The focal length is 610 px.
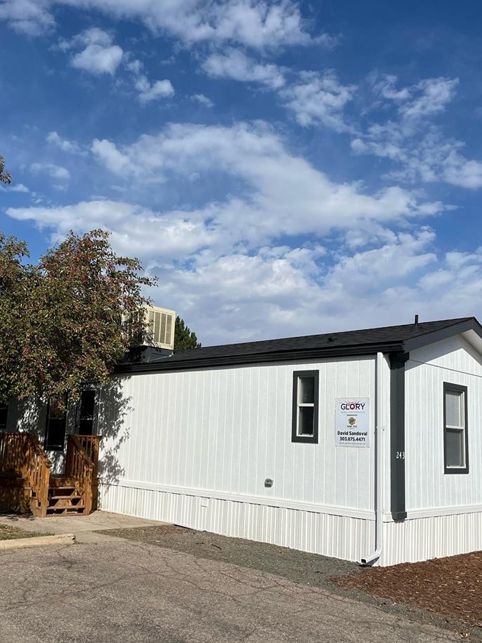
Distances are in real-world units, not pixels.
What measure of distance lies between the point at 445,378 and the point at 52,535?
7.32m

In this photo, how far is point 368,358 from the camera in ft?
31.6

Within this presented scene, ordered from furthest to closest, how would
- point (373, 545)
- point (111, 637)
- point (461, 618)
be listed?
point (373, 545) → point (461, 618) → point (111, 637)

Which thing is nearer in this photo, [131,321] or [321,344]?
[321,344]

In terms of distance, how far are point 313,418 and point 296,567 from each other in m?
2.45

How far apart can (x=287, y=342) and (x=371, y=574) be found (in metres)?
5.04

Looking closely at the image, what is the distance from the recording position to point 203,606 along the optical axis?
6401 mm

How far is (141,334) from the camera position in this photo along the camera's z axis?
1528cm

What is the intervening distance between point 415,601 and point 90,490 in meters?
7.81

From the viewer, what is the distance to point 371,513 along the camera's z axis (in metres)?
9.03

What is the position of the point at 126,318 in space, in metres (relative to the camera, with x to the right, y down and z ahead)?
(-2.84, -0.07, 14.97)

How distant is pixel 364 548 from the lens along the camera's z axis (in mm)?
9009

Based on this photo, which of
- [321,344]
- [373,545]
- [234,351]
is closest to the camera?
[373,545]

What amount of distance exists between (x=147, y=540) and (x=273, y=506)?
220 cm

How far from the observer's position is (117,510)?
13153mm

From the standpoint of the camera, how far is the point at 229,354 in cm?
1197

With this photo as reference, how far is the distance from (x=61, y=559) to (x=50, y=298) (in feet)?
15.3

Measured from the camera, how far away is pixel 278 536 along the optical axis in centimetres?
1012

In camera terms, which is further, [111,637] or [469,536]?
[469,536]

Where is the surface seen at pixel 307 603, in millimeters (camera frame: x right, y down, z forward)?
(762, 3230, 6861)

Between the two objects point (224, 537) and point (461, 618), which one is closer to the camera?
point (461, 618)

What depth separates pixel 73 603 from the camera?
6.16 metres

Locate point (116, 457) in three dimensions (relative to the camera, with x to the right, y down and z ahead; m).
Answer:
(-2.83, 3.08, 13.59)
